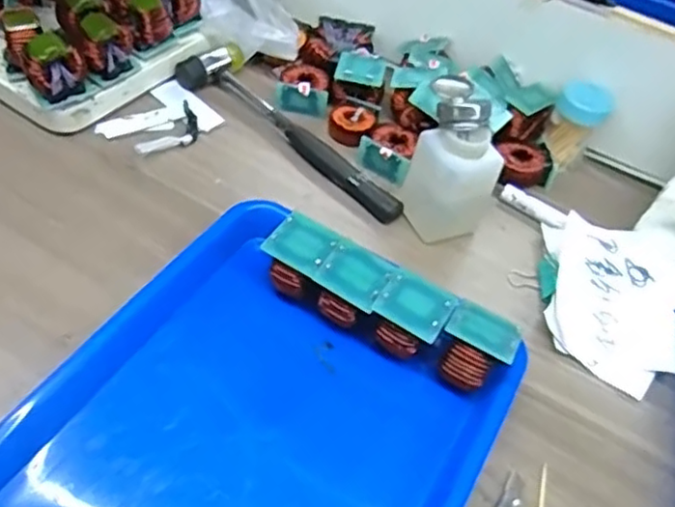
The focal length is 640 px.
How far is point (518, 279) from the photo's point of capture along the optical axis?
0.54 m

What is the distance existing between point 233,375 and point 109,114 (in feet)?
1.01

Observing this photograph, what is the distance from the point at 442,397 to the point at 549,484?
87mm

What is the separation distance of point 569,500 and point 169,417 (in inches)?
10.38

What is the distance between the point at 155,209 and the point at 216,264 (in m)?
0.10

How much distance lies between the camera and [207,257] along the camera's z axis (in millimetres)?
478

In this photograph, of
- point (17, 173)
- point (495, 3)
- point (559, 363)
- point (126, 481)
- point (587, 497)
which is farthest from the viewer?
point (495, 3)

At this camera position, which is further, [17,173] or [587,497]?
[17,173]

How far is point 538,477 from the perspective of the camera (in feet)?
1.37

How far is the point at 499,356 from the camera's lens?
1.371 feet

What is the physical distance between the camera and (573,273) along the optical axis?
1.776ft

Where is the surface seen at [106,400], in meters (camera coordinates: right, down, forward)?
(-0.150, 0.095, 0.402)

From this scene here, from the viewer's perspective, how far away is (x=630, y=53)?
0.61 m

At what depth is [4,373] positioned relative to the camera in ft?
1.35

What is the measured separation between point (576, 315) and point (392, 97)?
0.900 ft

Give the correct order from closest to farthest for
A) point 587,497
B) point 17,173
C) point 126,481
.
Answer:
point 126,481 < point 587,497 < point 17,173

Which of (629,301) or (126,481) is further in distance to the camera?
(629,301)

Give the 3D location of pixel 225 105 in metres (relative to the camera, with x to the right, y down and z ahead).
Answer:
(-0.112, -0.147, 0.645)

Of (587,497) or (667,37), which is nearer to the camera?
(587,497)

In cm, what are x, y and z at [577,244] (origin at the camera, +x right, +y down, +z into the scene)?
(20.3, -0.6, 55.6)

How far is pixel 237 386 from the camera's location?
428 mm

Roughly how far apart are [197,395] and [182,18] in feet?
1.35

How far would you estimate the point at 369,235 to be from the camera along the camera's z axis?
1.802ft
